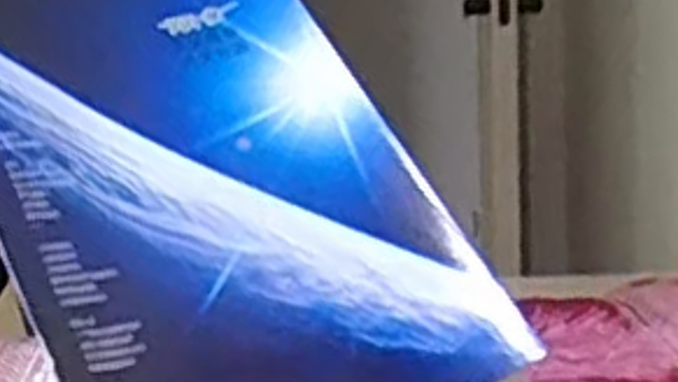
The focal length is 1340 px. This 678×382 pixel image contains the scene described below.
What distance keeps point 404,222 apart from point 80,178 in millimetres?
161

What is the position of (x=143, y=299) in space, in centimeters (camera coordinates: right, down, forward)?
(-8.5, 4.7, 57.5)

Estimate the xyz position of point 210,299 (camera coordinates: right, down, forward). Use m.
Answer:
(-0.057, 0.048, 0.588)

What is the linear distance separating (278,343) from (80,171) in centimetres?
11.9

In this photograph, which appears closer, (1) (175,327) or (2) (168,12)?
(1) (175,327)

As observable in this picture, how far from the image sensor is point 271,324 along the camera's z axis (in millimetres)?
589

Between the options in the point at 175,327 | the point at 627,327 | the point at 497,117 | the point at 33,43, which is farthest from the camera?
the point at 497,117

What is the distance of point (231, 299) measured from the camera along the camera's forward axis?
0.59 m

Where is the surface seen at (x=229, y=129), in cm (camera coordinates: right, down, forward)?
(-5.3, -3.0, 64.8)

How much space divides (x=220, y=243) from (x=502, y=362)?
0.448ft

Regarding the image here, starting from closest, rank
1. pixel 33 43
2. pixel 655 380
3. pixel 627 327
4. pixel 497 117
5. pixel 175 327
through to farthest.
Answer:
pixel 175 327 < pixel 33 43 < pixel 655 380 < pixel 627 327 < pixel 497 117

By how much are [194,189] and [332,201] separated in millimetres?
72

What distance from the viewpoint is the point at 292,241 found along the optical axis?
62.2 cm

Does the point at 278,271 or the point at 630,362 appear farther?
the point at 630,362

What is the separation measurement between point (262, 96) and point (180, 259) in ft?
0.37

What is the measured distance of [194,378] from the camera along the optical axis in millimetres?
559

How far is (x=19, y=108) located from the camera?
1.967ft

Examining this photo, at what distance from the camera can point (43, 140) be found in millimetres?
594

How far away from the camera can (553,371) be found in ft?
4.62

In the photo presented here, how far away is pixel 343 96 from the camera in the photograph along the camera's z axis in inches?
26.62

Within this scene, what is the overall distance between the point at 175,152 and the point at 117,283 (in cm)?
9.5

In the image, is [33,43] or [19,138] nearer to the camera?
[19,138]

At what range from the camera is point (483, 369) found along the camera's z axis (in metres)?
0.59
